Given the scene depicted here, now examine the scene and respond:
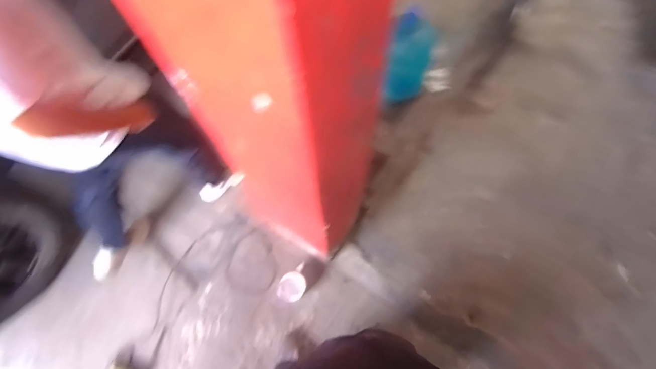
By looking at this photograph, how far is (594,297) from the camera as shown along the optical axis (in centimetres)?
118.1

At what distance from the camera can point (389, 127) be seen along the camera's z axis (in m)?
1.650

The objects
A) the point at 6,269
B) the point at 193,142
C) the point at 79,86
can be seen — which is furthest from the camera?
the point at 6,269

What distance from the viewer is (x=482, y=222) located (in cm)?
146.7

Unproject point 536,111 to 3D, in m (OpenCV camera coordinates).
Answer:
(0.932, -0.324, 1.518)

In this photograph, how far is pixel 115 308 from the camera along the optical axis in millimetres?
1449

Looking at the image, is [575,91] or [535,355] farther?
[575,91]

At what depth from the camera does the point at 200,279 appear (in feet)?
4.907

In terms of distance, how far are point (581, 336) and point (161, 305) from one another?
5.253 ft

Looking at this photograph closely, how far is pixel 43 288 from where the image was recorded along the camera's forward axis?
1467mm

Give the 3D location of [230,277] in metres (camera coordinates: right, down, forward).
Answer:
(-0.426, 0.406, 1.481)

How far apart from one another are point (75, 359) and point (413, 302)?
1.409 meters

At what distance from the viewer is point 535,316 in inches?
50.39

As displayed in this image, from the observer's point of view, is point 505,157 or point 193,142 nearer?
point 193,142

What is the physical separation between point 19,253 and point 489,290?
1.889m

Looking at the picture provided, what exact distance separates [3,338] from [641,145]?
8.603ft

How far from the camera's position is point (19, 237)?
128.4 centimetres

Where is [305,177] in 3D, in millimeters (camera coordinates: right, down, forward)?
(-98, -29, 1456)

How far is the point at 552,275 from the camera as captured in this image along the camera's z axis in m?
1.279

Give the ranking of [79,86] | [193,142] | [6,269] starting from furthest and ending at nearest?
[6,269] > [193,142] > [79,86]

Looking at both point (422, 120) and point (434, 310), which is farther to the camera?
point (422, 120)

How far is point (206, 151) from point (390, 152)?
2.704 feet

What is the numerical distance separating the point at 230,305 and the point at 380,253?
0.691 metres
